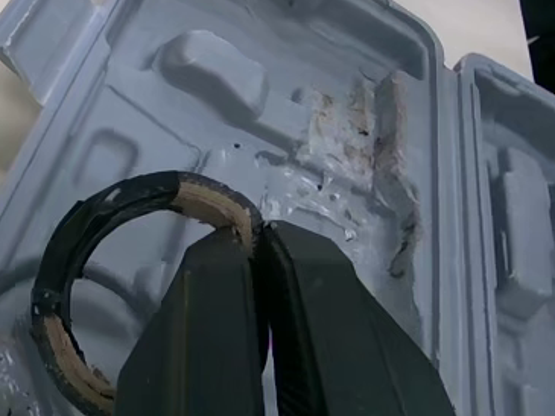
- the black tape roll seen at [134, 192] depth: 0.101 m
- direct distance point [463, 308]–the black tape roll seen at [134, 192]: 0.118 m
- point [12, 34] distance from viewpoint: 0.134 m
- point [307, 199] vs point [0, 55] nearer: point [0, 55]
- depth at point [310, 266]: 0.080 m
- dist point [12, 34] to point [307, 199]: 0.098 m
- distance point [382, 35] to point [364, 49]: 0.009 m
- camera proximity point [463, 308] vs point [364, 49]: point [463, 308]
